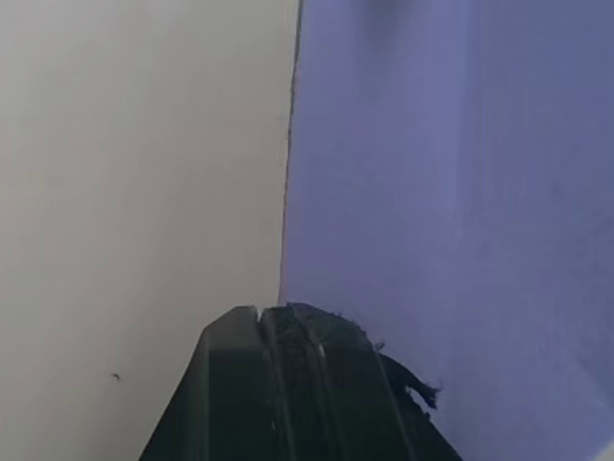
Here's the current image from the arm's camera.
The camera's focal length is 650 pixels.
distance from the surface at <376, 330> to the surface at <369, 216> is roughly 0.02 m
The straight-line distance between the surface at <509, 363> and the surface at <303, 359> is 0.03 m.
The surface at <303, 359> is at a depth of 0.07 m.
Along the camera's viewing axis, the surface at <173, 213> is 0.11 m out.
The depth of the surface at <22, 384> is 0.10 m.
The surface at <425, 399> sits 0.08 m from the camera.
As the crow flies, the surface at <22, 384> to the surface at <425, 399> is 0.06 m.
The z-distance from the camera to the surface at <376, 330> is 0.10 m.
